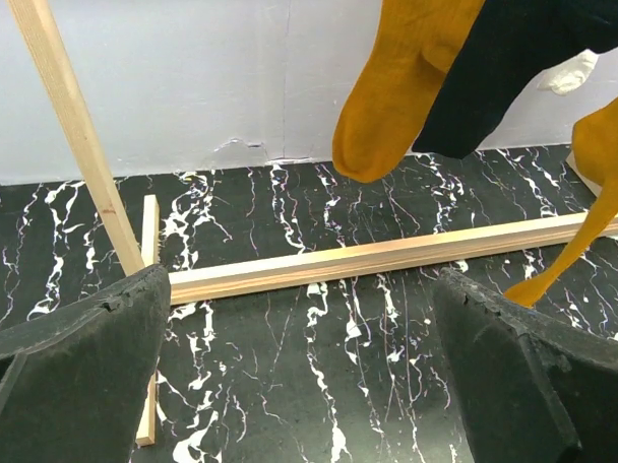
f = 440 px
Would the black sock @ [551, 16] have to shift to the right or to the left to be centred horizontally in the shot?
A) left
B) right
A)
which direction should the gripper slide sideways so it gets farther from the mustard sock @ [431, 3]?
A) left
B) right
A)
